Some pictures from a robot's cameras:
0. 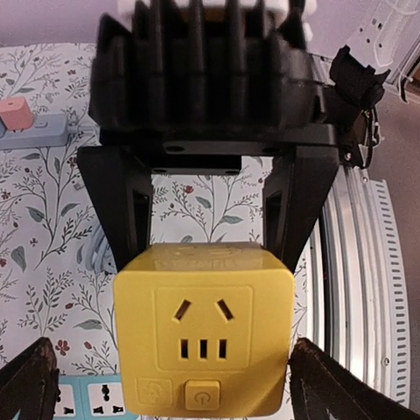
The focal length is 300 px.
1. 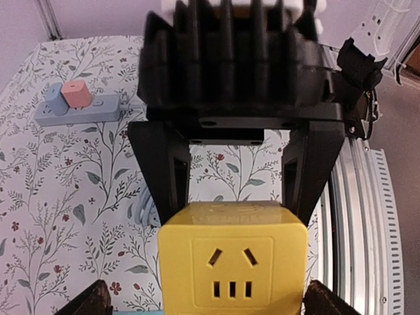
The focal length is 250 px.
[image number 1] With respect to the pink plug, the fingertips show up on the right side of the frame.
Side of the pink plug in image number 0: left.
